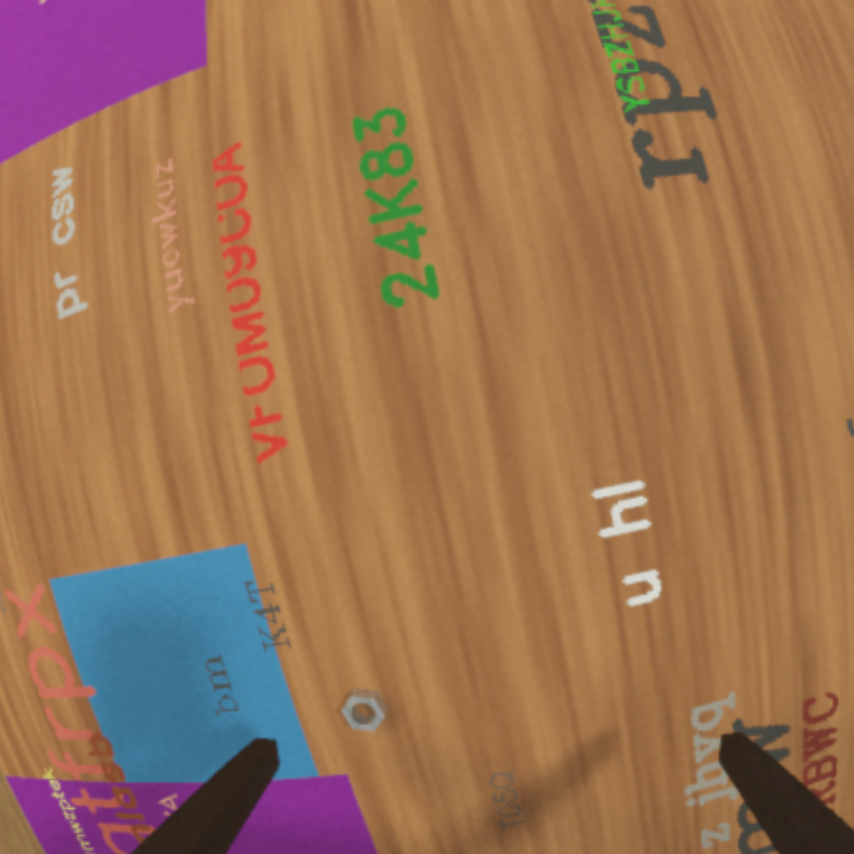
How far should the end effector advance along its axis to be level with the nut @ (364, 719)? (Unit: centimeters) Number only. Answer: 3.3
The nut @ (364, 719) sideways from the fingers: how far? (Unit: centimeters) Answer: left by 3.4
